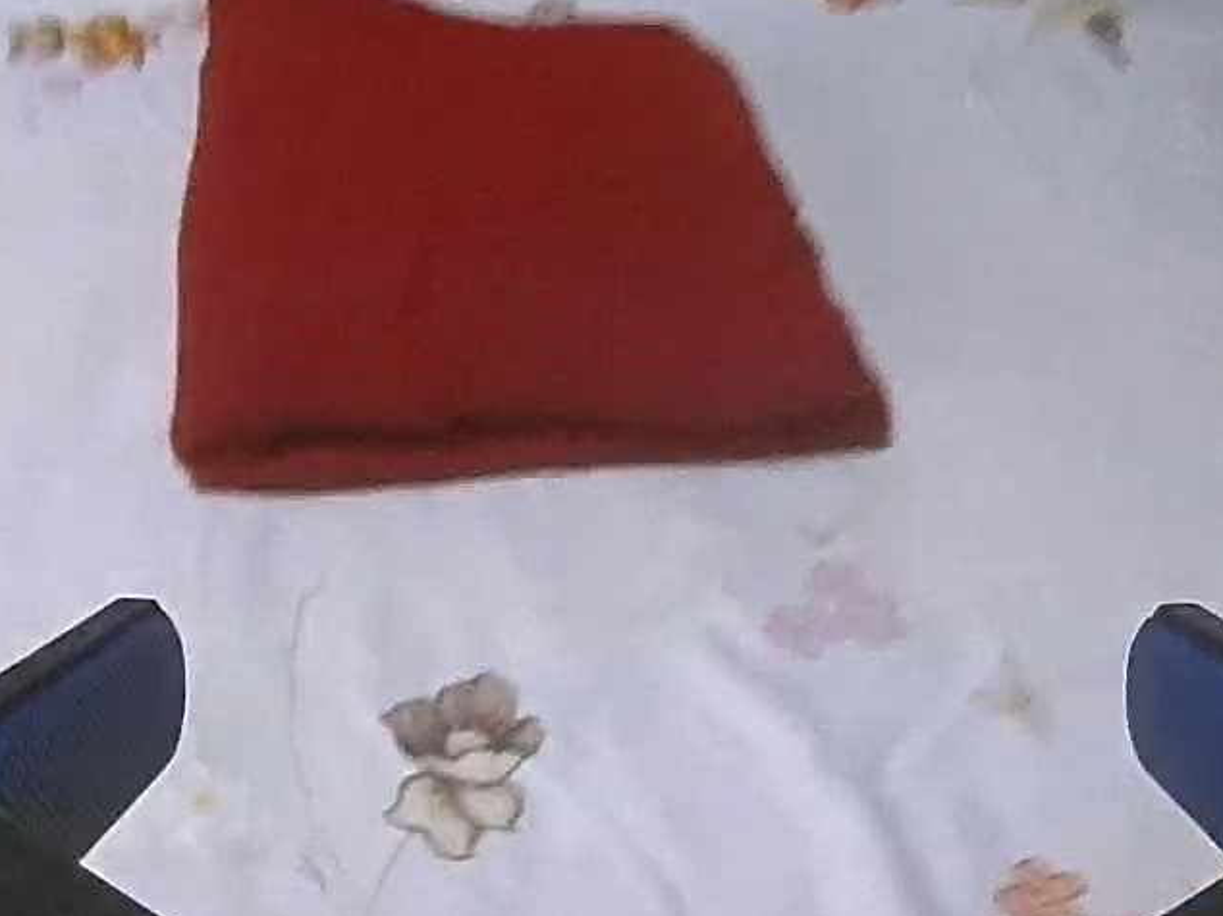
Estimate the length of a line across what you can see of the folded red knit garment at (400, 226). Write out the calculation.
Physical size ≈ 21.8 cm
Endpoints: (178, 226), (807, 226)
Apparent size = 807 - 178 = 629 px
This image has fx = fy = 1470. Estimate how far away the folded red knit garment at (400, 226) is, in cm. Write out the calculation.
Depth = focal length * physical size / apparent size = 1470 * 21.8 / 629 = 50.9 cm
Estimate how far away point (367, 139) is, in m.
0.531
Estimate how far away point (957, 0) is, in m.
0.800
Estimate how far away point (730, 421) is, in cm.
44.4
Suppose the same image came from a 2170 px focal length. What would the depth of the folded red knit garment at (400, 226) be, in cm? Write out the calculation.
Depth = focal length * physical size / apparent size = 2170 * 21.8 / 629 = 75.2 cm
